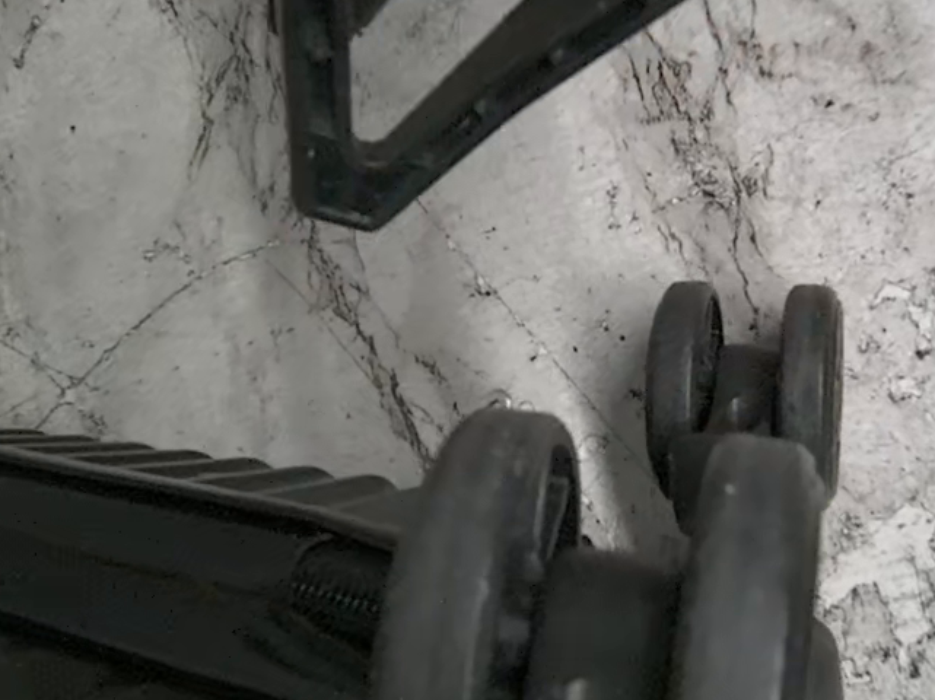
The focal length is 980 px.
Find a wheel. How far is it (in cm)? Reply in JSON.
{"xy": [493, 516], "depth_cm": 9.1}
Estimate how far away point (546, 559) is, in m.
0.10
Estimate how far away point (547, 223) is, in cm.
27.7
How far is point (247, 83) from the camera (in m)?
0.30
